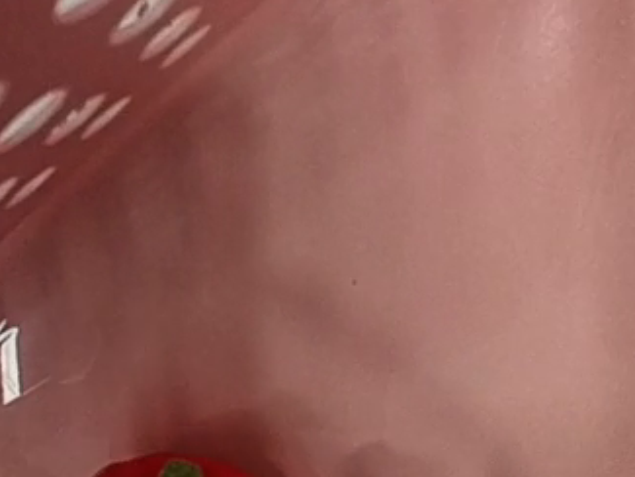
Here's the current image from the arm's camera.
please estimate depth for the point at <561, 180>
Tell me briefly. The camera is separated from the point at <561, 180> by 120 millimetres.
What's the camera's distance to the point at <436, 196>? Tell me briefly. Seen from the camera, the point at <436, 196> lies at a depth of 117 millimetres.
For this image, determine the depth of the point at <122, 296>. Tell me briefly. Relative to the camera, the point at <122, 296> sits at a depth of 115 millimetres.
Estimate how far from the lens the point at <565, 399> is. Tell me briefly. The distance from the camera to the point at <565, 399> is 130 millimetres.
